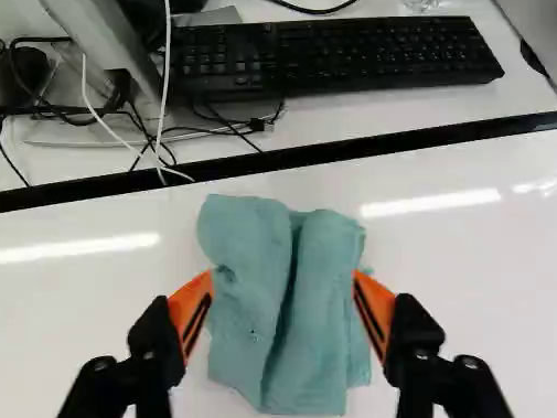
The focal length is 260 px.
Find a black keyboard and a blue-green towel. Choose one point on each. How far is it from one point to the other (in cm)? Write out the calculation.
Black keyboard: pixel (221, 62), depth: about 33.6 cm
Blue-green towel: pixel (289, 346), depth: about 25.1 cm
Offset across the image: about 33.8 cm
Depth offset = 33.6 - 25.1 = 8.5 cm
Straight-line distance = sqrt(offset across the image^2 + depth offset^2) = sqrt(33.8^2 + 8.5^2) = 34.9 cm
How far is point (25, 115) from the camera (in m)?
0.35
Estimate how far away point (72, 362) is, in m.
0.27
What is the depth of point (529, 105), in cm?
35.3
